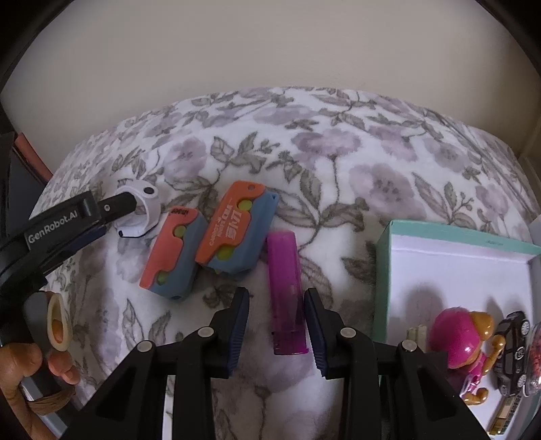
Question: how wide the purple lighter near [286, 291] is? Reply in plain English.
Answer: A gripper closing on the purple lighter near [286, 291] needs an opening of about 2 cm.

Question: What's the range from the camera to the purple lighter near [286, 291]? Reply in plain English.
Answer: The depth of the purple lighter near [286, 291] is 12 cm.

